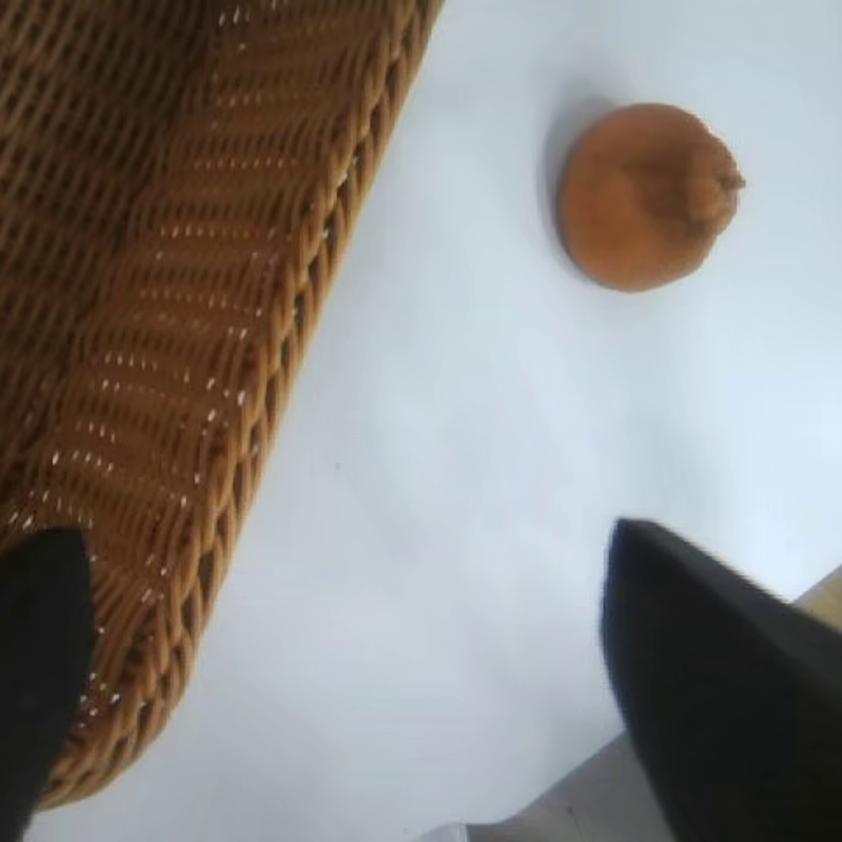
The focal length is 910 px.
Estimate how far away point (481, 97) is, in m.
0.405
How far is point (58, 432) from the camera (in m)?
0.287
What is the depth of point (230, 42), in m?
0.307
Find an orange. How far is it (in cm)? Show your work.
Pixel: (644, 193)
Edges: (569, 150), (714, 243)
Size in the image = √((714 - 569)² + (243 - 150)²) = 172 px
Real size ≈ 8.1 cm
Depth = focal length × real size / size in the image = 910 × 8.1 / 172 = 42.9 cm
